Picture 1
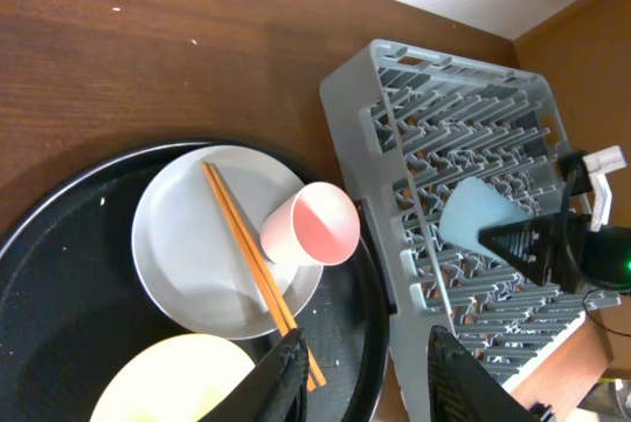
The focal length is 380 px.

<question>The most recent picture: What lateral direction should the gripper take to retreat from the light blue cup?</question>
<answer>Left</answer>
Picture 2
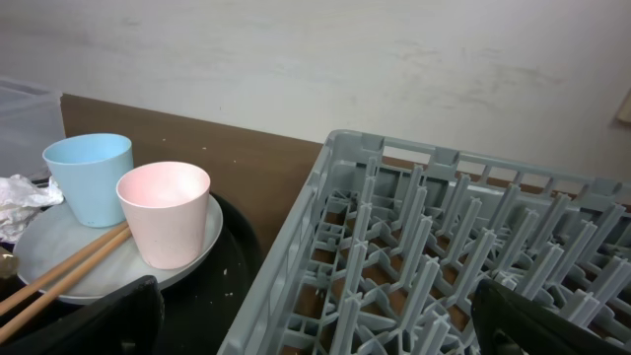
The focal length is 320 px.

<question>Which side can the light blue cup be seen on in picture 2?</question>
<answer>Left</answer>
